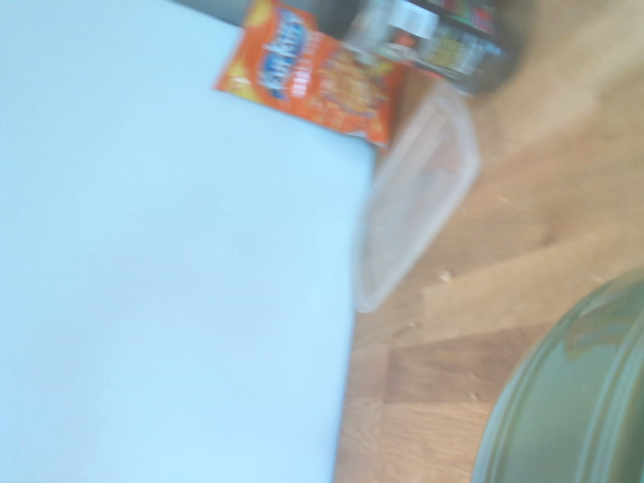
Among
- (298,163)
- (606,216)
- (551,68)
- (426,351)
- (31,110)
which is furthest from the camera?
(298,163)

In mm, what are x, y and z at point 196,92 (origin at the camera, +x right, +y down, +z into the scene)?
(-135, -164, 662)

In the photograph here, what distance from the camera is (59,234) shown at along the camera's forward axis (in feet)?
1.87

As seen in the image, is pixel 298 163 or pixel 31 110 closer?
pixel 31 110

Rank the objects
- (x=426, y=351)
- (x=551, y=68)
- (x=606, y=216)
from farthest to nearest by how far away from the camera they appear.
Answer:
(x=426, y=351) > (x=551, y=68) > (x=606, y=216)

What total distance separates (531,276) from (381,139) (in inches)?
12.71

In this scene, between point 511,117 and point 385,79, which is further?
point 385,79

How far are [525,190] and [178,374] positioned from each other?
35.6 cm

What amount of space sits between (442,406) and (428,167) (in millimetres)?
226

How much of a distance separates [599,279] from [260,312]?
35.6cm

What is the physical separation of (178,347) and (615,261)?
39.7 centimetres

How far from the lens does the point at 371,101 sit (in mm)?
689

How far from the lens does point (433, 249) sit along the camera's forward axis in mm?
545

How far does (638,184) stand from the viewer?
1.150 feet

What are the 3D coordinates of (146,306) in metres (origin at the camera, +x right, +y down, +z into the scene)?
(-0.168, 0.060, 0.586)

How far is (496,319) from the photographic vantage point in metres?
0.44

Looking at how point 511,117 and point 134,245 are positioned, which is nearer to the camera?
point 511,117

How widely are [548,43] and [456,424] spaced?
29.1 centimetres

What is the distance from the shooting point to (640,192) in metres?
0.35

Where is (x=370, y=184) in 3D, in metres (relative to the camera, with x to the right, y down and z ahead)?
(0.058, -0.069, 0.720)

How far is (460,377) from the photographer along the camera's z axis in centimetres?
46.0

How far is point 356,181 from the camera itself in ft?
2.35

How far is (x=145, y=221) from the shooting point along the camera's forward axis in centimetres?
60.5
